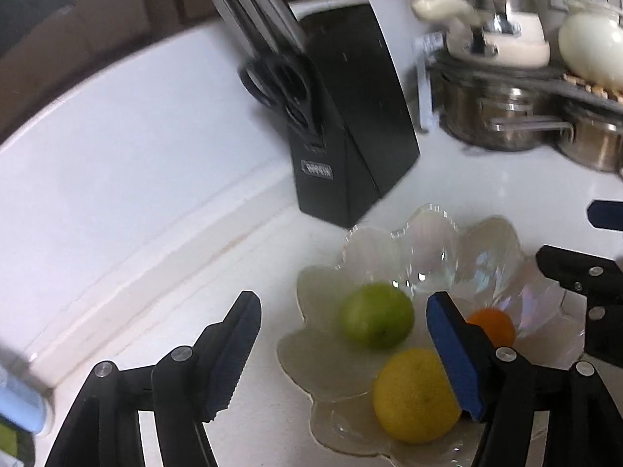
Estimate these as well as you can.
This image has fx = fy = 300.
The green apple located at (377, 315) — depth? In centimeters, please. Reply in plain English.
Measured from the camera, the green apple located at (377, 315) is 18.5 cm away.
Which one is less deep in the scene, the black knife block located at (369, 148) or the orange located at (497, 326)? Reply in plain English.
From the camera's viewpoint, the closer of the black knife block located at (369, 148) and the orange located at (497, 326) is the orange.
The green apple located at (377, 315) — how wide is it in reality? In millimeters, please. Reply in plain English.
Edge to edge, the green apple located at (377, 315) spans 49 mm.
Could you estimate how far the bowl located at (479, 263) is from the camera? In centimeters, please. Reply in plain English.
The bowl located at (479, 263) has a depth from the camera of 21.8 cm.
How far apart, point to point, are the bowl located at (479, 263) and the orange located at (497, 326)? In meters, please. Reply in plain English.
distance from the bowl located at (479, 263) to the orange located at (497, 326) is roughly 0.098 m
